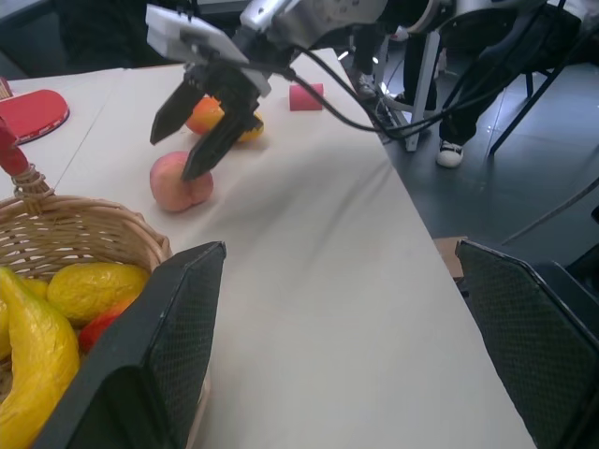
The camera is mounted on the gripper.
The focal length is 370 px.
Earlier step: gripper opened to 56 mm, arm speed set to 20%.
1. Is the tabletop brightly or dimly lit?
Brightly lit
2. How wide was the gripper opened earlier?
The gripper was opened to 56 mm.
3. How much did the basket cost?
The photo doesn't show the basket's price, so I can't tell.
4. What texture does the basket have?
Woven wicker
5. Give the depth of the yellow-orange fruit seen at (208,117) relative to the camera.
That's 42.5 cm.
